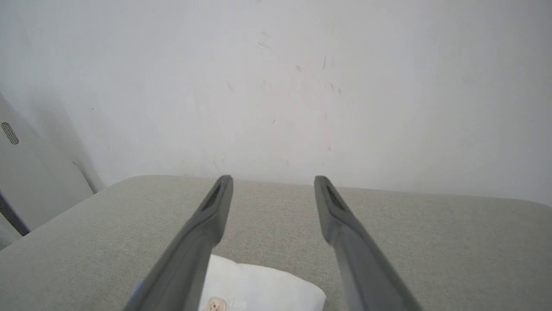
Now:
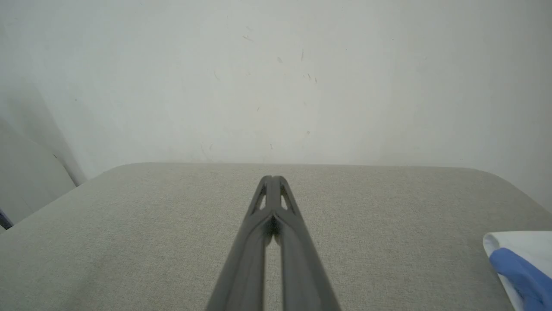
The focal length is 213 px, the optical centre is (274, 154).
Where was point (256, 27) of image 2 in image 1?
[273, 33]
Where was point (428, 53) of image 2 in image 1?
[477, 61]
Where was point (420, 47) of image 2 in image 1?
[468, 53]
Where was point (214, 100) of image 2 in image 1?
[226, 112]
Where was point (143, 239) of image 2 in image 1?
[131, 281]
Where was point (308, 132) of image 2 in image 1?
[330, 149]
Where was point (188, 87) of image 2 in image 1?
[200, 98]
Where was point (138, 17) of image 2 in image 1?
[150, 25]
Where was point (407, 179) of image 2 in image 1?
[453, 218]
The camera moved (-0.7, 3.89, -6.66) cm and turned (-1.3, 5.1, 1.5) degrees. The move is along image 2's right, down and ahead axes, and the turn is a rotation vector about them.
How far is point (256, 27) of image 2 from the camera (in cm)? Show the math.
Match in image 1: (273, 33)
Lens distortion: small
Corrected for the turn = (273, 33) rotated by (1.3, -5.1, -1.5) degrees = (251, 26)
Disparity in x = 251 - 256 = -5 px, too small to triangulate
Depth ~ 56.1 cm
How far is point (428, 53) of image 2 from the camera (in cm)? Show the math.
Match in image 1: (477, 61)
Lens distortion: too large to triangulate
Depth ~ 50.0 cm
